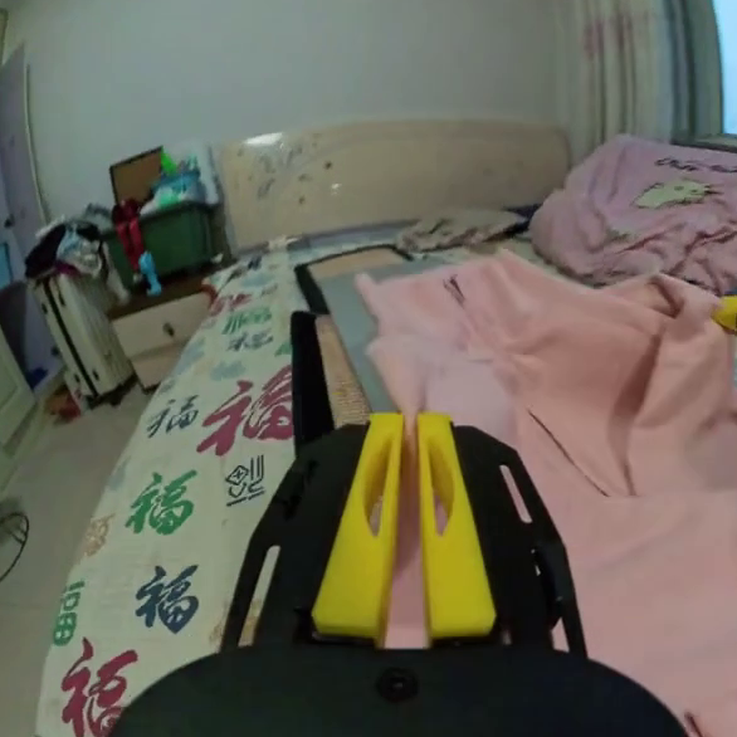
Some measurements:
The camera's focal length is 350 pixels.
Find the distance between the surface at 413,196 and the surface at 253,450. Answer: 2.01 metres
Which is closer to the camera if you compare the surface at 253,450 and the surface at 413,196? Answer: The surface at 253,450
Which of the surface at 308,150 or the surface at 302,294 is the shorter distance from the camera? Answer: The surface at 302,294
